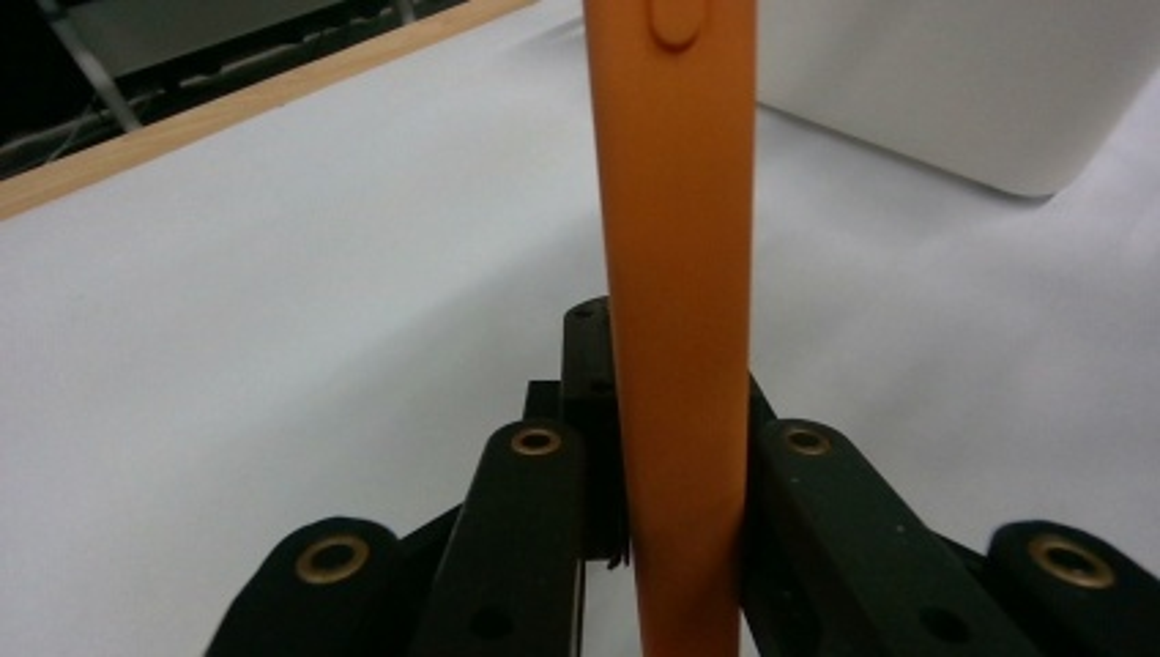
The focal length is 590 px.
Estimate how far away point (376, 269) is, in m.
0.25
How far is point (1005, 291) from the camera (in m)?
0.22
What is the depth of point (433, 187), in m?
0.29
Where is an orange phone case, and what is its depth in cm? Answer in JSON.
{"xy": [671, 47], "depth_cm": 5.0}
